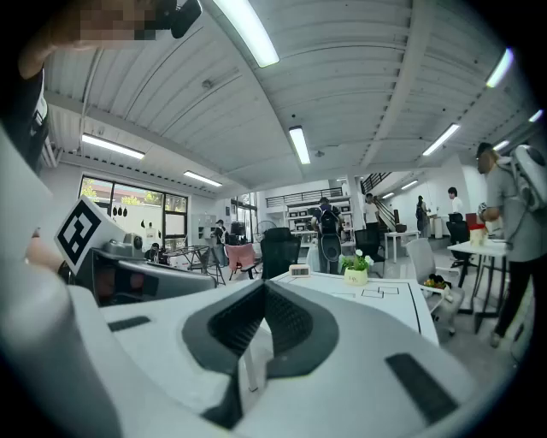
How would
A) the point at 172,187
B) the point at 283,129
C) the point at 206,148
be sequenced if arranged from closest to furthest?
the point at 283,129
the point at 206,148
the point at 172,187

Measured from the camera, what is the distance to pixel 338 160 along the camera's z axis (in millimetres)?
3138

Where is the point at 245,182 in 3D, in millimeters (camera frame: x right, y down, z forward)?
(-762, -1247, 4267)

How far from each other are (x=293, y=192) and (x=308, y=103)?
3157 mm

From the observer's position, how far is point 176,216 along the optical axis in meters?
3.98

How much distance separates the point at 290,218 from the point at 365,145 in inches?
107.80

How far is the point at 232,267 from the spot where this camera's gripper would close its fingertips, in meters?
3.00

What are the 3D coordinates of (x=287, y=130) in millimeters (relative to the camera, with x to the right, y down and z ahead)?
(352, -1598, 2042)

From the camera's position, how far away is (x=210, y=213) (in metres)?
4.79

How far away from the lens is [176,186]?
12.413ft

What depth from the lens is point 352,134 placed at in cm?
208.3

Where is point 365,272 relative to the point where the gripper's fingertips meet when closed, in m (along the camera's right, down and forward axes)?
(0.504, 0.219, 0.433)

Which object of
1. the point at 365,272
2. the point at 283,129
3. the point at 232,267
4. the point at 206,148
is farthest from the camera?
the point at 232,267

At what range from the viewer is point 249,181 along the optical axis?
170.32 inches

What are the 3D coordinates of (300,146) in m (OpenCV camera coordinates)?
(0.565, -1.266, 2.043)

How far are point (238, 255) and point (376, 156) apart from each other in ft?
14.45

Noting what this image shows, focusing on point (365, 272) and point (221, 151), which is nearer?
point (365, 272)

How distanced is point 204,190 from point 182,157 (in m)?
2.46

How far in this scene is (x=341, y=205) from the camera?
336.7cm

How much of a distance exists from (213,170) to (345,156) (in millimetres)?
3535

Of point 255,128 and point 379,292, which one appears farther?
point 255,128

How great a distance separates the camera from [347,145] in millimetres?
2428

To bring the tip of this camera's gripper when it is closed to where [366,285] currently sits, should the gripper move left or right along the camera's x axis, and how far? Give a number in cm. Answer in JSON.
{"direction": "right", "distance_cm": 50.5}

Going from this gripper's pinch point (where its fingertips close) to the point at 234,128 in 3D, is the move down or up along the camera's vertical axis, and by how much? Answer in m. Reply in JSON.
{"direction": "up", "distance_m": 1.626}

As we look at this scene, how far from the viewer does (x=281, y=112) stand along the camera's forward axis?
1.67 m

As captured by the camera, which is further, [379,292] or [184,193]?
[184,193]

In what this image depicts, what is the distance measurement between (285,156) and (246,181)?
5.969 feet
